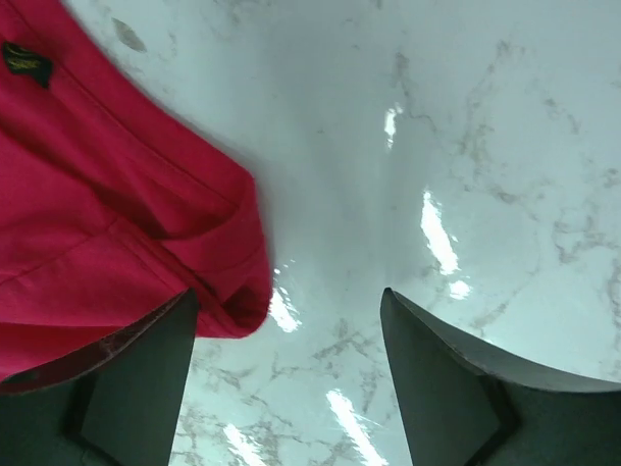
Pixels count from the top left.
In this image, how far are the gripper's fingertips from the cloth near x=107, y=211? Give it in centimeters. Approx. 7.7 centimeters
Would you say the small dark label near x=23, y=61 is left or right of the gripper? Left
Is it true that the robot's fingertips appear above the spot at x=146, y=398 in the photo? Yes
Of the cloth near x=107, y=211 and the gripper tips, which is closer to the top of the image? The cloth near x=107, y=211
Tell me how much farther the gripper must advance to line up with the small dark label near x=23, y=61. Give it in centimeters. Approx. 5.2 centimeters
